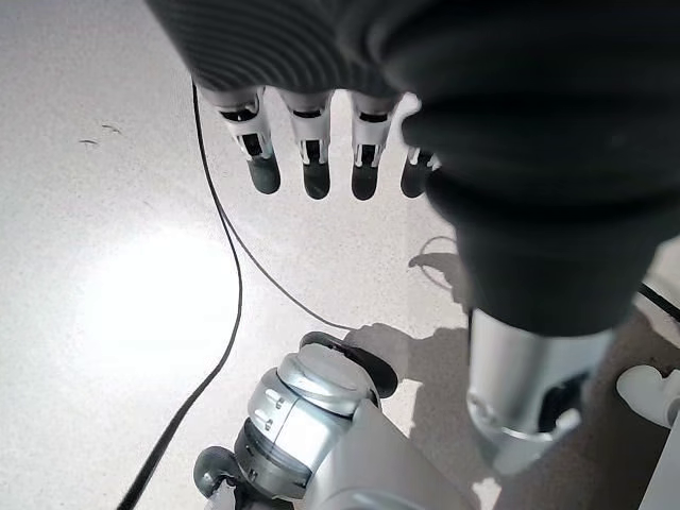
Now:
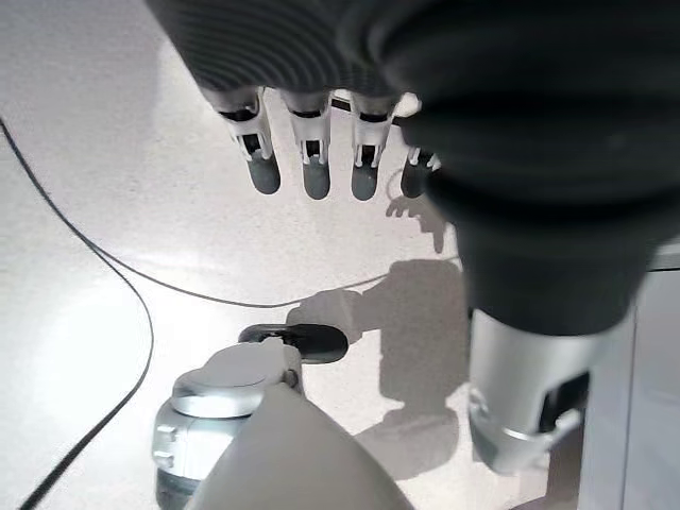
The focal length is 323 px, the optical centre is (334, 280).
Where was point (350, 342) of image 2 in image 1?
[398, 385]
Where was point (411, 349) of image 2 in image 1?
[455, 418]
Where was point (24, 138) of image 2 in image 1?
[207, 106]
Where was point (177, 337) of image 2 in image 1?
[254, 314]
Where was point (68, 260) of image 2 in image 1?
[197, 215]
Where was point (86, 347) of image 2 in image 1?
[180, 291]
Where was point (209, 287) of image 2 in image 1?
[297, 282]
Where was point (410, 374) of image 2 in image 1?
[444, 443]
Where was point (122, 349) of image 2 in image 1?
[207, 304]
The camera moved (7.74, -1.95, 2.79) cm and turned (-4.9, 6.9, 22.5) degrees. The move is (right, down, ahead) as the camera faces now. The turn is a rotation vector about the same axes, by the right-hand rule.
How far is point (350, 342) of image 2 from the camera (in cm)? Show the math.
Match in image 1: (398, 385)
Lens distortion: small
Corrected for the turn = (398, 385) rotated by (4.9, -6.9, -22.5) degrees = (387, 330)
Shift in x = 387 - 350 = 37 px
Pixels from centre = 387 - 334 = 53 px
Depth = (focal length * move right - pixels from centre * move ahead) / shift = (323 * 7.74 - 53 * 2.79) / 37 = (2500.02 - 147.87) / 37 = 2352.15 / 37 = 63.6 cm
